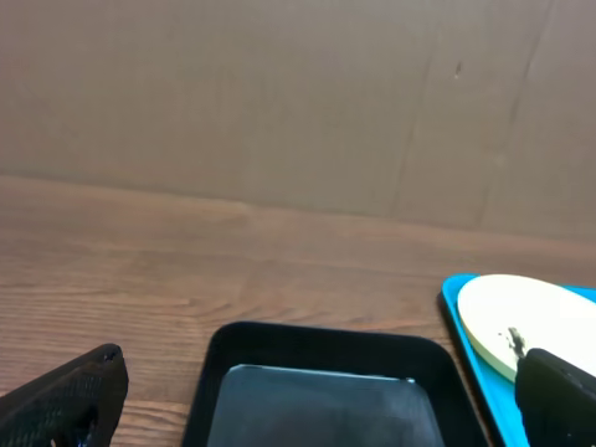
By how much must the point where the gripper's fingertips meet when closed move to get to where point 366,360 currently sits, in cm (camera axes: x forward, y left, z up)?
(22.8, -5.1, -7.7)

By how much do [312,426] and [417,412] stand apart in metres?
0.084

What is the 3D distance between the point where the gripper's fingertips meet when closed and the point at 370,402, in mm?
243

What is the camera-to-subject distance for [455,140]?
586 mm

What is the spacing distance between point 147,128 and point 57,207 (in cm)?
15.7

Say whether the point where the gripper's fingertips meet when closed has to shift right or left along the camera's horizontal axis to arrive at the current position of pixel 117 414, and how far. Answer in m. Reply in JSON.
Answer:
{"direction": "left", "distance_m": 0.046}

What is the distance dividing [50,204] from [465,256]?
56.5cm

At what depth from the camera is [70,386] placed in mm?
77

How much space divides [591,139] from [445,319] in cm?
40.4

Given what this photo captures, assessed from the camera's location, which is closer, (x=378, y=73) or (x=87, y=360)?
(x=87, y=360)

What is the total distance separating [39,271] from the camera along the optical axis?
1.373 ft

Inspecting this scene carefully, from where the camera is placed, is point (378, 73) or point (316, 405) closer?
point (316, 405)

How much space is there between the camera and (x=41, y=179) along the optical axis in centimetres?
61.6

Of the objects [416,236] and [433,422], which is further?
[416,236]

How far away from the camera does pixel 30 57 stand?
0.546 meters

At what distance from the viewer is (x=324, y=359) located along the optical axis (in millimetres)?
324

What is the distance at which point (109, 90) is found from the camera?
1.844 ft

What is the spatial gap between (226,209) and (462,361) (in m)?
0.376

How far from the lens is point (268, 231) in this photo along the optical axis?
551mm

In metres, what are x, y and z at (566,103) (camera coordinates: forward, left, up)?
(0.558, -0.391, 0.174)

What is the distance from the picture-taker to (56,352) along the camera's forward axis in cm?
32.8

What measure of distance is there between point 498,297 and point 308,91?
361 millimetres

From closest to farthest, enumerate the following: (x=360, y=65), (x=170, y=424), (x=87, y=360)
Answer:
(x=87, y=360)
(x=170, y=424)
(x=360, y=65)

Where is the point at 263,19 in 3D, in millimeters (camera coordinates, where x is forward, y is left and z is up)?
(520, 43, 262)

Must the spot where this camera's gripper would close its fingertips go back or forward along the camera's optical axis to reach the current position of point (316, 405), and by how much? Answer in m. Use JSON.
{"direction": "forward", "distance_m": 0.207}

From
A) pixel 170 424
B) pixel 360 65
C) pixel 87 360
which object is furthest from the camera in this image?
pixel 360 65

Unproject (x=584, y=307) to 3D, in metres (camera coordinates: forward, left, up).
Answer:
(0.441, -0.330, -0.097)
